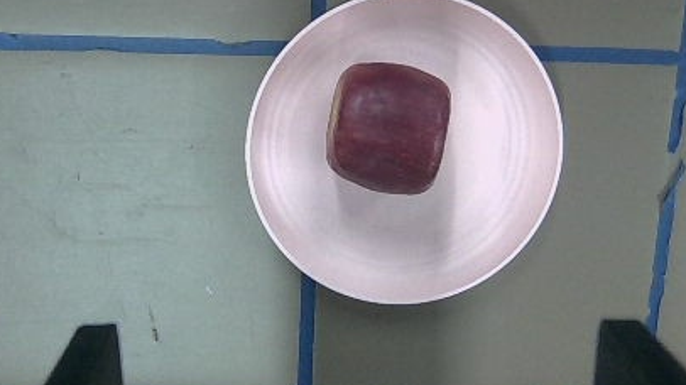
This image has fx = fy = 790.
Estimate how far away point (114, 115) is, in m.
0.50
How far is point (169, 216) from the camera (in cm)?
51.1
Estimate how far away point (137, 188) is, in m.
0.51
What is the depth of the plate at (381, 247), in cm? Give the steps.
Real size: about 19.3 cm
Opposite edges: (247, 146), (561, 146)
Size in the image = 561 - 247 = 314 px
Depth = focal length * real size / size in the image = 790 * 19.3 / 314 = 48.6 cm
